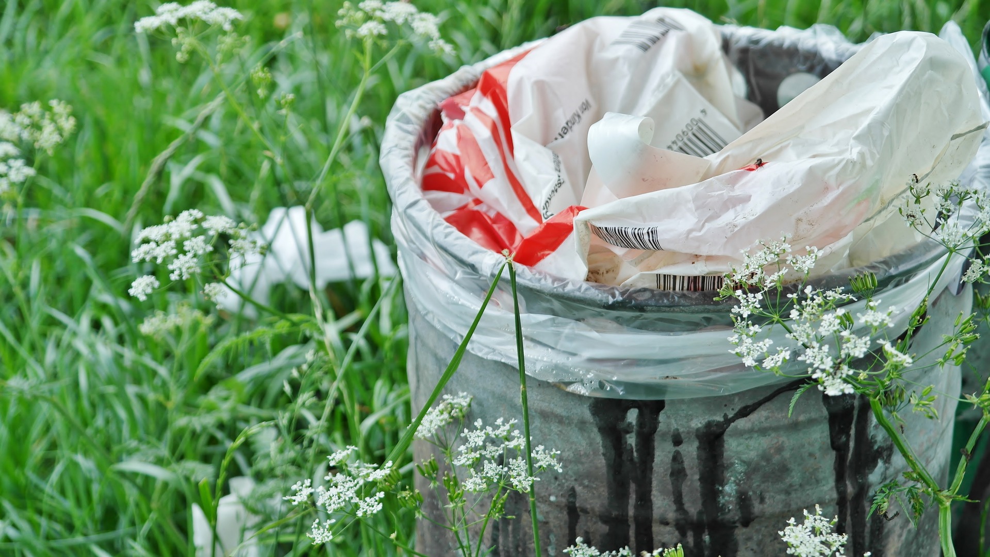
Tell me the distance from the camera to the green stem at pixel column 443, row 378.
Options: 39 cm | 74 cm

74 cm

Which is farther from the spot the photo was taken from, the white wildflower at pixel column 191, row 245 or the crumpled paper at pixel column 296, row 259?
Options: the crumpled paper | the white wildflower

the crumpled paper

If you measured the wildflower cluster at pixel column 804, row 321 with a tape, what would you get along its longest side?
Options: 3 cm | 5 cm | 21 cm | 10 cm

10 cm

